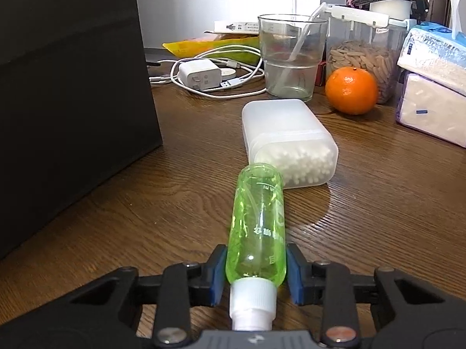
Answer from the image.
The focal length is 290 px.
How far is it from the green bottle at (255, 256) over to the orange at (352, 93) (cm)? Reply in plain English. Straight-line distance, the green bottle at (255, 256) to the orange at (352, 93): 24.6 cm.
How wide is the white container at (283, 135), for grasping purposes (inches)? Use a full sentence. The breadth of the white container at (283, 135) is about 2.6 in.
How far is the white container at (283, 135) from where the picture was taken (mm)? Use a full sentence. The white container at (283, 135) appears at a camera distance of 213 mm.
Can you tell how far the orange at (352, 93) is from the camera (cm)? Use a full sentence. In this image, the depth of the orange at (352, 93) is roughly 30.5 cm.
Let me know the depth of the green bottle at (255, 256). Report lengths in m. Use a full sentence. The distance from the camera to the green bottle at (255, 256) is 0.128 m.
